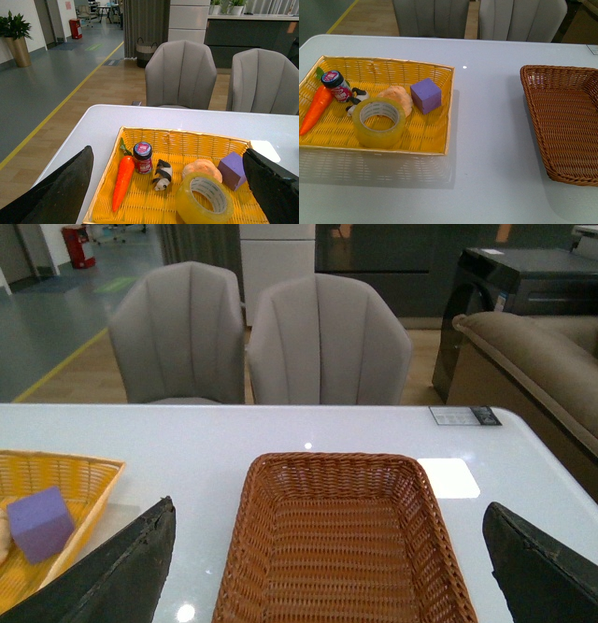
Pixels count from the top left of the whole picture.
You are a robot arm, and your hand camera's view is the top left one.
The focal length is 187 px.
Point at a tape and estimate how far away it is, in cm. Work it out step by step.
Location: (187, 211)
Opposite edges: (175, 197), (233, 197)
Apparent size = 233 - 175 = 58 px
Actual size ≈ 11.9 cm
Distance = focal length · actual size / apparent size = 187 · 11.9 / 58 = 38.4 cm
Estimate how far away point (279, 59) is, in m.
0.96
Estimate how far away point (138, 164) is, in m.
0.46
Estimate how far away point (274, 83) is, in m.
0.98
